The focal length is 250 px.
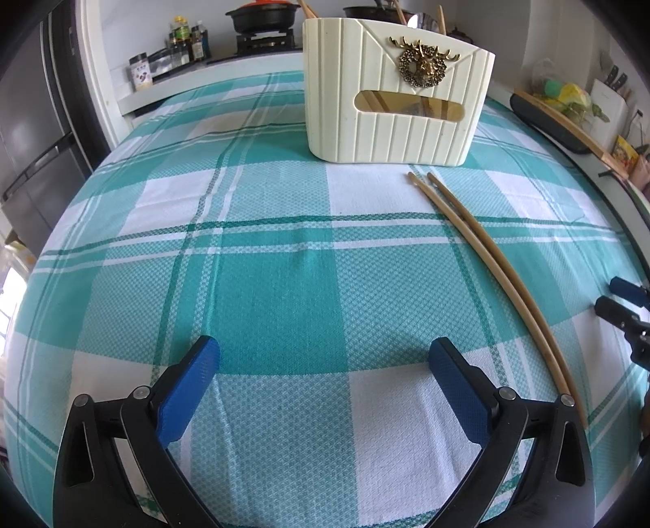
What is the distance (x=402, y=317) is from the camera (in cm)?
12.0

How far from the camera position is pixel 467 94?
142mm

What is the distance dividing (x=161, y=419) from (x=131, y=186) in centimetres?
25.0

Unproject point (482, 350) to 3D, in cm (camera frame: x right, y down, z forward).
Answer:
(8.2, 4.2, 10.6)

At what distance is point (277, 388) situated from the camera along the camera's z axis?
0.328ft

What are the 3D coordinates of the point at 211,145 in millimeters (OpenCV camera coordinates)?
(-123, -136, 233)

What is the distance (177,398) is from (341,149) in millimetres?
198

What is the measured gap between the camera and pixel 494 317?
4.60 inches

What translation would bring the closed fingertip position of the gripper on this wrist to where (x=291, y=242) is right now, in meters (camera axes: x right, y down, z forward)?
(-0.018, -0.051, 0.018)

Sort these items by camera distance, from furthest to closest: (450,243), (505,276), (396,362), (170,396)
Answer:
(450,243) > (505,276) > (396,362) > (170,396)

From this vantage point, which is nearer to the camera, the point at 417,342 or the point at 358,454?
the point at 358,454

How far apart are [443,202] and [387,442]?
16.0 centimetres

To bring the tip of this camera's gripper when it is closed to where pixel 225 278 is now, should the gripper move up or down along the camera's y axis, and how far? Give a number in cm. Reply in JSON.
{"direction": "up", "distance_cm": 3.0}

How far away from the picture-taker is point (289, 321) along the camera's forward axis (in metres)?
0.120

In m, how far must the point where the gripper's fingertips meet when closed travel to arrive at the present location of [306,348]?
0.020

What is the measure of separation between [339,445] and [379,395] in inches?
1.12

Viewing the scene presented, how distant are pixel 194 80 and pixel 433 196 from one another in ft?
2.004

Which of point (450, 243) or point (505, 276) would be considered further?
point (450, 243)

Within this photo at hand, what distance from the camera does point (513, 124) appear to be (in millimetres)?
354

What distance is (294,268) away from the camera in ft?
0.452

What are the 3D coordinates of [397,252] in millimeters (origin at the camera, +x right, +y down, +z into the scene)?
(45, -10, 144)

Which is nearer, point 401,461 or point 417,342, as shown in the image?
point 401,461

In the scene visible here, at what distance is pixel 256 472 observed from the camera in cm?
7.7

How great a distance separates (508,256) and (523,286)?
0.029 metres

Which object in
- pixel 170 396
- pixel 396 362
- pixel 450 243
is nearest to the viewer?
pixel 170 396

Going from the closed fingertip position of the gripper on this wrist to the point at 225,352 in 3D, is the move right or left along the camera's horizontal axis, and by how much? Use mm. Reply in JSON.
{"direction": "left", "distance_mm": 46}

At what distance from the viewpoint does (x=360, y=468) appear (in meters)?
0.079
